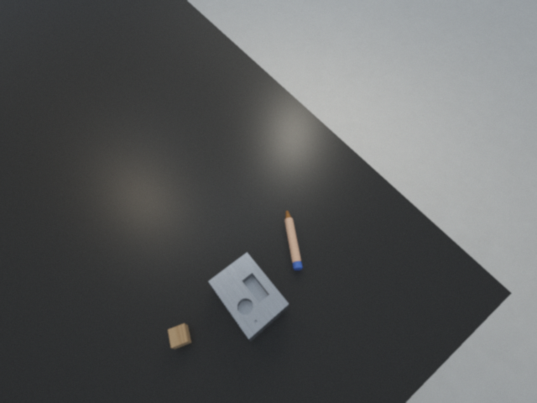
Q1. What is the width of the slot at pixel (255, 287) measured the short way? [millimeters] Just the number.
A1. 25

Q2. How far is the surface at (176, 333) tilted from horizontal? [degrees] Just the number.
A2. 0

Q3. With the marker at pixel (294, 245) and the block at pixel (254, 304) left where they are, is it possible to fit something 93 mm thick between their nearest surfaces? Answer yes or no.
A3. no

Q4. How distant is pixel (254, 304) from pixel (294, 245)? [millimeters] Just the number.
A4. 156

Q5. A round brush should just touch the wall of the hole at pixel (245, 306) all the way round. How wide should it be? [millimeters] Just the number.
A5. 29

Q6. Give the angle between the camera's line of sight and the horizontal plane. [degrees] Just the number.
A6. 59

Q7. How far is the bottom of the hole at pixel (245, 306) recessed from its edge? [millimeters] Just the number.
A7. 19

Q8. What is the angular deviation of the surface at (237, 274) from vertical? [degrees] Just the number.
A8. 90

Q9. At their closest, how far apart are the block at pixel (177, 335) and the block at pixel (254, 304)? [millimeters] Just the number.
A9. 76

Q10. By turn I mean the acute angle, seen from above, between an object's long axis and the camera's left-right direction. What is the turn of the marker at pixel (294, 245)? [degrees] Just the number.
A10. 82

